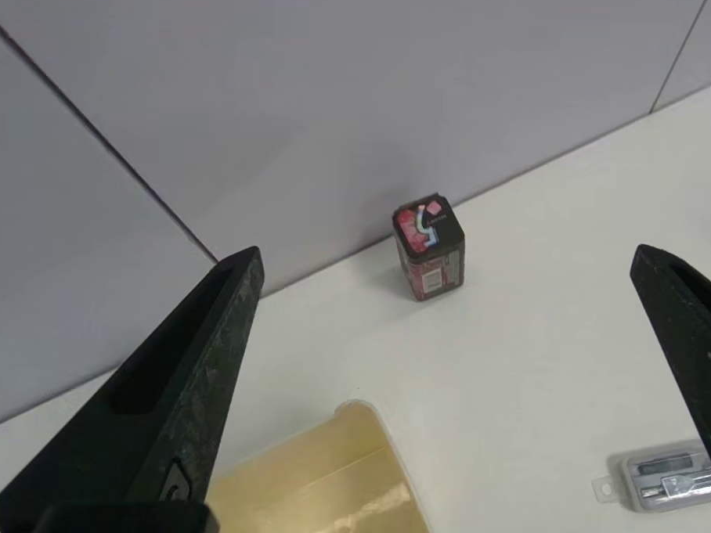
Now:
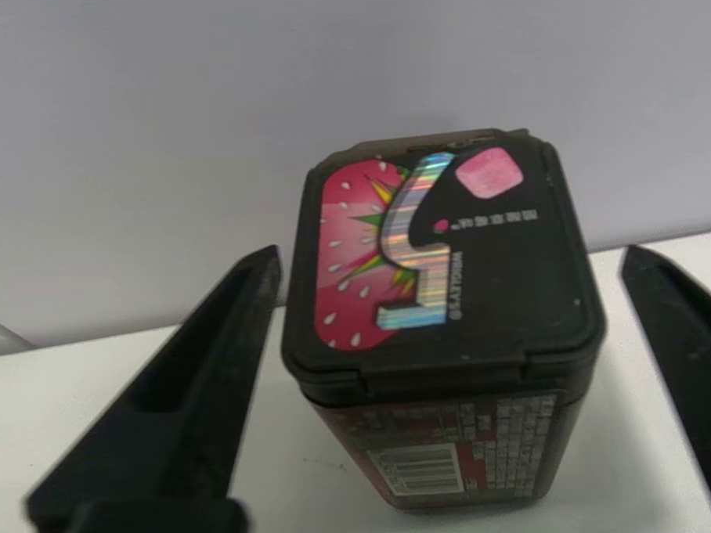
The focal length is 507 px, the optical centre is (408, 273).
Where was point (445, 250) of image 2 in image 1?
[431, 228]
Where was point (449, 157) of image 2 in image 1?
[423, 206]
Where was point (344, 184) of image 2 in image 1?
[402, 217]
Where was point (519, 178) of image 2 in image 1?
[440, 207]
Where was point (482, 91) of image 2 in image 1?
[418, 171]
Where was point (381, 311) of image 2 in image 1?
[424, 242]
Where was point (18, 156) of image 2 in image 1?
[284, 227]
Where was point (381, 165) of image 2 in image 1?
[408, 211]
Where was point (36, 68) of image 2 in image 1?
[300, 202]
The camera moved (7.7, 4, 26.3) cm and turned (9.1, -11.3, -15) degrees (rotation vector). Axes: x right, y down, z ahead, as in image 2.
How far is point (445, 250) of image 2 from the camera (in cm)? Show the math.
Same point in image 1: (431, 228)
Lens distortion: small
Without the rotation = (431, 228) rotated by (-9.1, 11.3, 15) degrees = (533, 329)
Disparity in x = 533 − 445 = 88 px
Pixels from centre = 533 − 408 = 125 px
Depth = (focal length × move right − pixels from centre × move ahead) ÷ disparity = (507 × 7.7 − 125 × 26.3) ÷ 88 = (3903.9 − 3287.5) ÷ 88 = 616.4 ÷ 88 = 7.0 cm
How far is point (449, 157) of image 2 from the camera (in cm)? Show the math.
Same point in image 1: (423, 206)
Lens distortion: small
Without the rotation = (423, 206) rotated by (-9.1, 11.3, 15) degrees = (530, 305)
Disparity in y = 305 − 157 = 148 px
Pixels from centre = 305 − 273 = 32 px
Depth = (focal length × move down − pixels from centre × move ahead) ÷ disparity = (507 × 4 − 32 × 26.3) ÷ 148 = (2028 − 841.6) ÷ 148 = 1186.4 ÷ 148 = 8.0 cm
